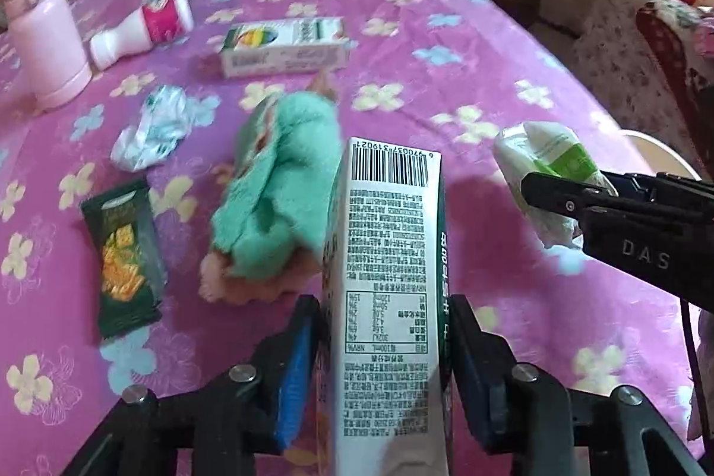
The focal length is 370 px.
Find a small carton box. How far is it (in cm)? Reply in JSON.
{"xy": [384, 373], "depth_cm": 9.2}
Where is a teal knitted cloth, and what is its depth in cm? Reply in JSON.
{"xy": [275, 207], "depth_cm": 16.6}
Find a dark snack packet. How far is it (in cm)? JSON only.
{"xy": [119, 217], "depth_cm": 16.7}
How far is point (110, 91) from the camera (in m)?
0.258
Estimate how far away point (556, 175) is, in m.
0.186
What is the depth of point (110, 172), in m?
0.206
